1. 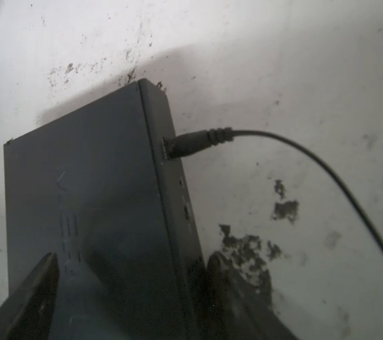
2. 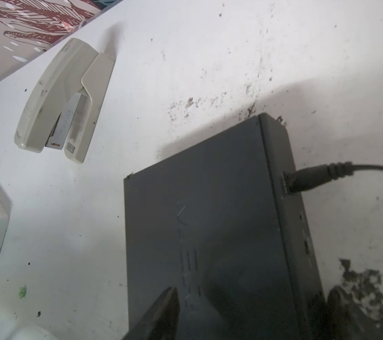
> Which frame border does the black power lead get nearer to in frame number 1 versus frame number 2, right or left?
Left
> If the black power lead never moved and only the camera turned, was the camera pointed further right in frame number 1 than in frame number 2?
Yes
